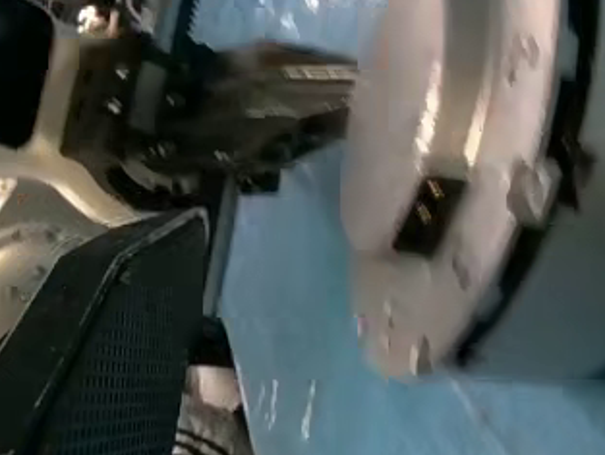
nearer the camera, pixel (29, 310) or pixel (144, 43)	pixel (29, 310)
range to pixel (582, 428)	13.5 centimeters
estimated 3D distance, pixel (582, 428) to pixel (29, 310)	10.1 centimeters
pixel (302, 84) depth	19.8 centimeters
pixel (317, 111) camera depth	19.8 centimeters
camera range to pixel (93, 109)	21.2 centimeters
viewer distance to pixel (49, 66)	21.2 centimeters
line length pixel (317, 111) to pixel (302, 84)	0.8 centimeters
